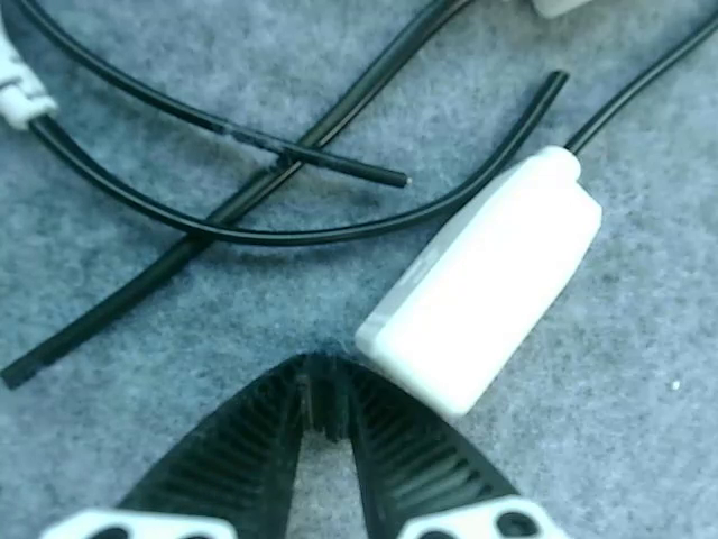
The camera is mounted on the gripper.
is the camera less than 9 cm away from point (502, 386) nope
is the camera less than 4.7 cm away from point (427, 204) nope
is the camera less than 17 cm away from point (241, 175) yep
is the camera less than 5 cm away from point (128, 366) nope
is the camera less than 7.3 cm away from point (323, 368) nope
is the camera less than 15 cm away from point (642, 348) yep
